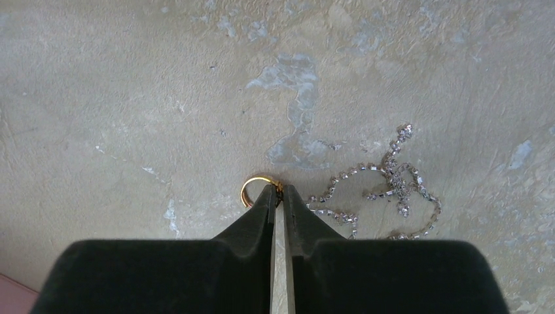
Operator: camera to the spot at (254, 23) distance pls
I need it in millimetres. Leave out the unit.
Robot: 127
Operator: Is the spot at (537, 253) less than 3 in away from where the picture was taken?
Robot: Nope.
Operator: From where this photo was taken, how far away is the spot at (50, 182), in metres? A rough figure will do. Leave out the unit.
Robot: 0.15
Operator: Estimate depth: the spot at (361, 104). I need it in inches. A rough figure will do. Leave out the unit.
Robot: 5
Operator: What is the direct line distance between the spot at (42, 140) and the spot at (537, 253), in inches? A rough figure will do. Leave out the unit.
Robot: 11
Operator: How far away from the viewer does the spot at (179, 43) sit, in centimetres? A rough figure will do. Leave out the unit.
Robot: 13
